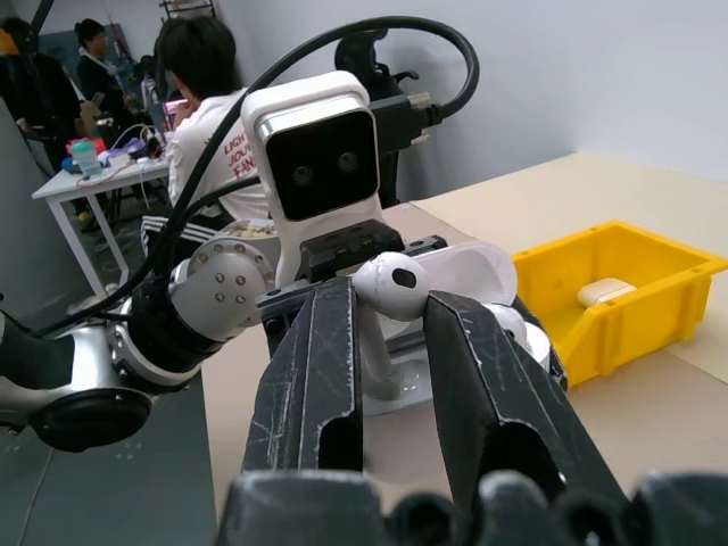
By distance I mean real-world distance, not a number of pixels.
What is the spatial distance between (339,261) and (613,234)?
380mm

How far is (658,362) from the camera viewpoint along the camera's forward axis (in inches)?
14.21

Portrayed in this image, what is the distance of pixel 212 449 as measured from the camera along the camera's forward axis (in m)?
0.363

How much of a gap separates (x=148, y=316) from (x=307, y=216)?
0.154 m

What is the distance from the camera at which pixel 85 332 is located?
11.53 inches

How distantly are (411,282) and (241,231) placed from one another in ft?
0.615

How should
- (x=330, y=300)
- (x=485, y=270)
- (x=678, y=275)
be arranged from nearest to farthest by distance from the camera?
(x=330, y=300) → (x=485, y=270) → (x=678, y=275)

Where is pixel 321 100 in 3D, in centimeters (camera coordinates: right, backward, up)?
(-1.4, -16.3, 6.1)

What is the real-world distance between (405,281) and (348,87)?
9.5cm

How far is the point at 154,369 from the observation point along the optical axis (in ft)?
0.942

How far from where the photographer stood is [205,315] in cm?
27.3

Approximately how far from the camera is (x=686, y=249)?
39.3 cm

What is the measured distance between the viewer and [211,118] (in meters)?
1.132

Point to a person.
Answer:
(217,92)

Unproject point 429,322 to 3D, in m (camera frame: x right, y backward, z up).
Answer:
(0.014, -0.094, -0.011)

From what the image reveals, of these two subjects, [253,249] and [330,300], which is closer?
[330,300]

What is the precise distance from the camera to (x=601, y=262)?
1.458 ft

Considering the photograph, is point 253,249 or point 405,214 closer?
point 253,249

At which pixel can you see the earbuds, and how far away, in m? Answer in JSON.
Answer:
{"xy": [393, 276], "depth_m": 0.102}
